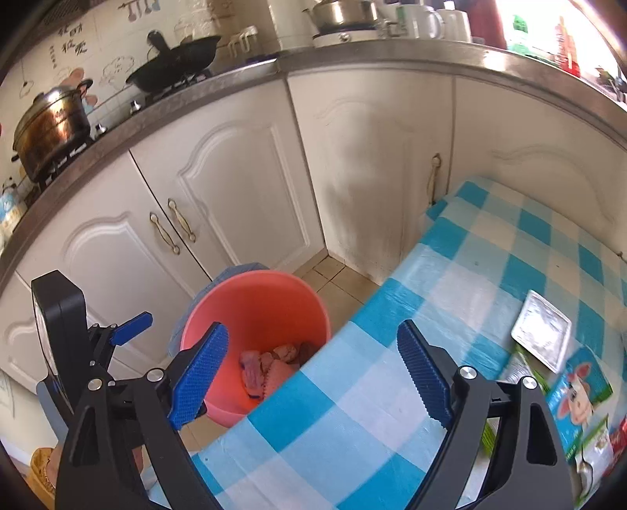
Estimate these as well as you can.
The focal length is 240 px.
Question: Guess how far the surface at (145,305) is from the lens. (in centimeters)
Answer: ~51.9cm

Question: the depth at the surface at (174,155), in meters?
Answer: ~0.421m

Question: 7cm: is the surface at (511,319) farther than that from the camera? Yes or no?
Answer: Yes

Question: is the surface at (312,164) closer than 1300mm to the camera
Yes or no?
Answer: Yes

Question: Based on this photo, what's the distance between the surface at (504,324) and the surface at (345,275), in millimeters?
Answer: ~779mm

